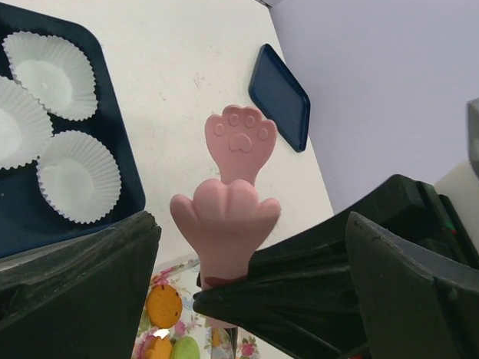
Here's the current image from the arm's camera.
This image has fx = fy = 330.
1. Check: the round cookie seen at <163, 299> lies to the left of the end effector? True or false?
true
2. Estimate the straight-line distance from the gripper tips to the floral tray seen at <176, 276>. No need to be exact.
25 cm
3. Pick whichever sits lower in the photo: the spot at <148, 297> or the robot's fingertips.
the spot at <148, 297>
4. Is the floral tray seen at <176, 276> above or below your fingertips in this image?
below
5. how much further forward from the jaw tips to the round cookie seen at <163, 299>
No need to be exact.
4 cm
